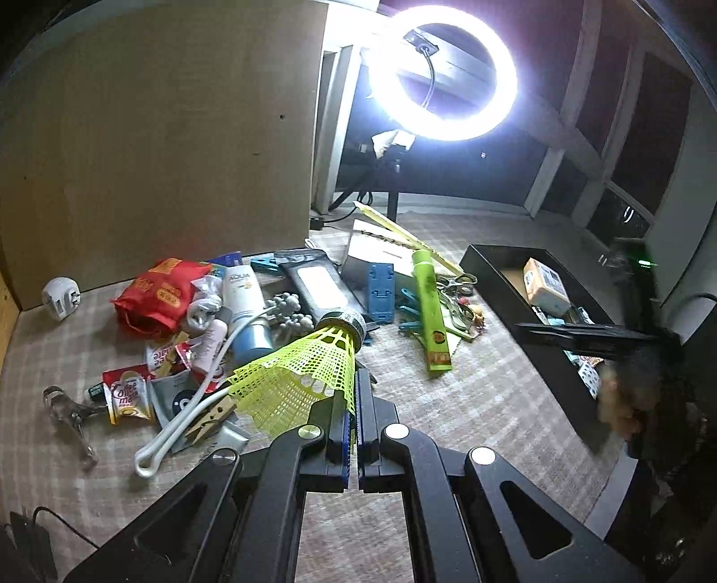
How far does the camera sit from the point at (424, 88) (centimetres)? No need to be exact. The point at (424, 88) sits about 38 centimeters away.
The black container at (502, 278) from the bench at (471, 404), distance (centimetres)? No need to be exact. Close to 21 centimeters.
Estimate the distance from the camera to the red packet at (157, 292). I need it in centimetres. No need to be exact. I'd say 25 centimeters.
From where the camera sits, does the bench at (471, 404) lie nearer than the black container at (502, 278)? Yep
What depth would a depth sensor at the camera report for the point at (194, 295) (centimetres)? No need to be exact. Estimated at 28 centimeters.
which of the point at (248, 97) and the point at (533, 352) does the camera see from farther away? The farther one is the point at (533, 352).
